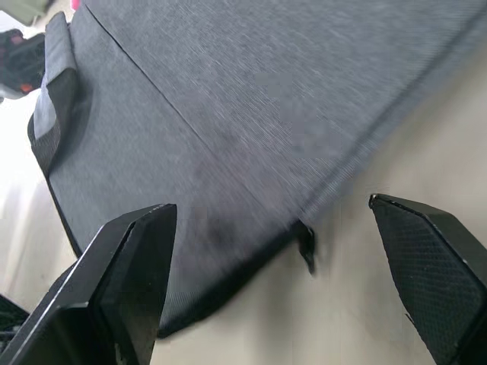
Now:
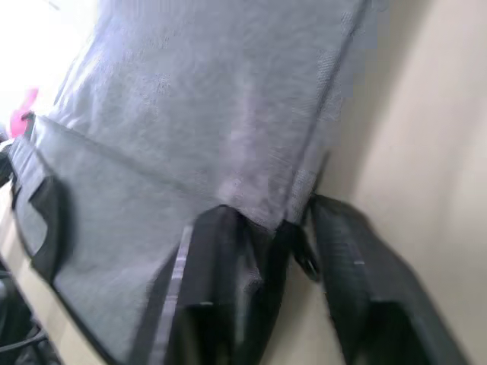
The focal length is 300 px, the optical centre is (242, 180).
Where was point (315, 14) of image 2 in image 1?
out of view
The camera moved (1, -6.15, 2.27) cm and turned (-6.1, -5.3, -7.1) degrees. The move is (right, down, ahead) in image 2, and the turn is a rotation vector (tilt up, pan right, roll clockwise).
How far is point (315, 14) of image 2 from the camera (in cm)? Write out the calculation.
In image 1: out of view, so can't triangulate
Estimated depth ≈ 10.1 cm
